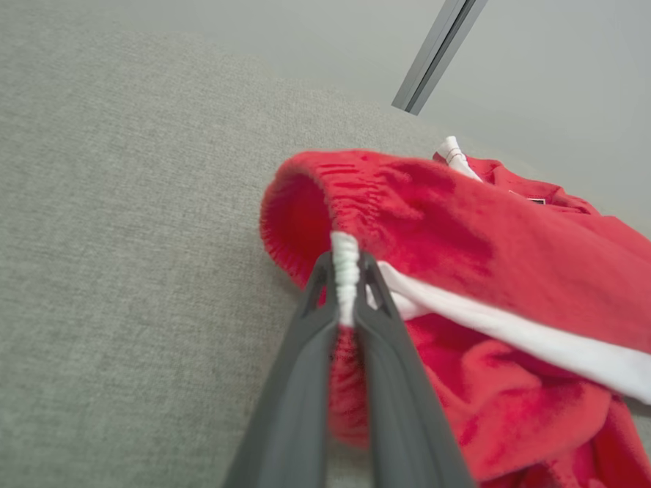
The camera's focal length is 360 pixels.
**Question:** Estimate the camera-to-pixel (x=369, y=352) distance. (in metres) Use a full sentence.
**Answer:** From the viewpoint of this photo, pixel (x=369, y=352) is 0.072 metres away.

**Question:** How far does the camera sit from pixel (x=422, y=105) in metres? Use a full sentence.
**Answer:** Pixel (x=422, y=105) sits 0.670 metres from the camera.

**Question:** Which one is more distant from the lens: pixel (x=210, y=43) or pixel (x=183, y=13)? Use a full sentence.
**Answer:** Ranking pixel (x=210, y=43) and pixel (x=183, y=13) by depth, the farther comes out as pixel (x=183, y=13).

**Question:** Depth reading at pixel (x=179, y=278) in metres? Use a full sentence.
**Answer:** The range from the camera to pixel (x=179, y=278) is 0.140 metres.

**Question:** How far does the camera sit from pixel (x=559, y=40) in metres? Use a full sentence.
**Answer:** Measured from the camera, pixel (x=559, y=40) is 0.572 metres away.

